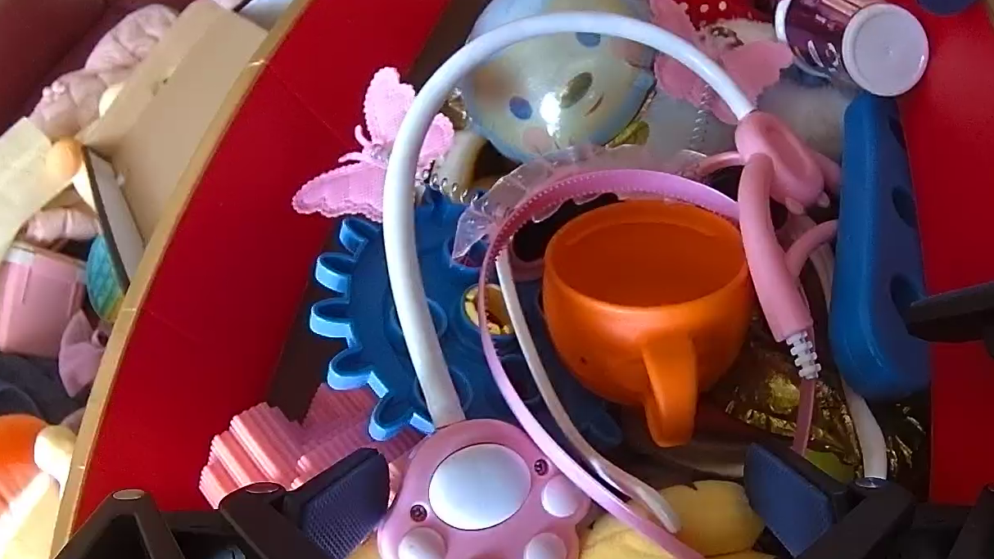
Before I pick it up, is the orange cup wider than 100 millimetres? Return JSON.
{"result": false}
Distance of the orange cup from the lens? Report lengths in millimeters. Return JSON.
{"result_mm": 180}
